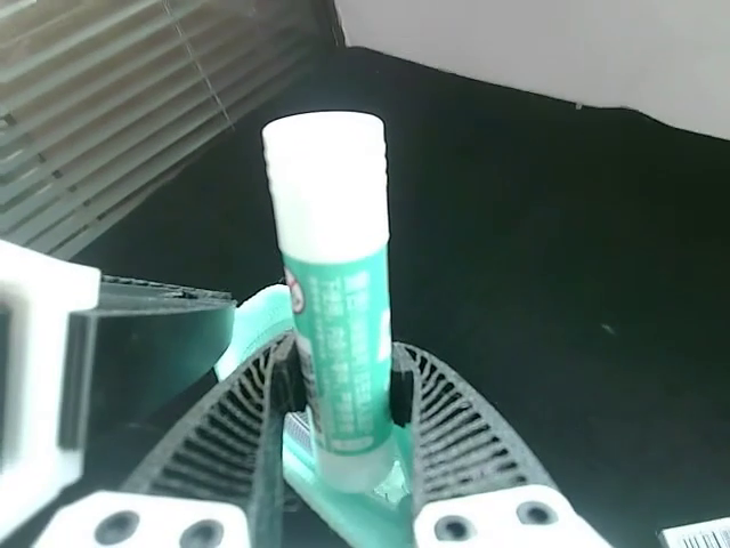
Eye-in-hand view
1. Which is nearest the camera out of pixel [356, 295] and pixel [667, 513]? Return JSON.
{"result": "pixel [356, 295]"}
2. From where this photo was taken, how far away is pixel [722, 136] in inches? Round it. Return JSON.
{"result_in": 18}
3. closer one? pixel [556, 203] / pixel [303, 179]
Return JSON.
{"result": "pixel [303, 179]"}
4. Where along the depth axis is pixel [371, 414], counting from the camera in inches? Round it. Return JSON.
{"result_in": 5}
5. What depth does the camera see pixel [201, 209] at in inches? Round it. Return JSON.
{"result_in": 24}
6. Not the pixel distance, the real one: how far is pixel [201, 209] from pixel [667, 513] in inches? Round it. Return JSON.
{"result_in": 21}
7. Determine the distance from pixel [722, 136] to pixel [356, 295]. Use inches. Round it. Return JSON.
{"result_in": 20}
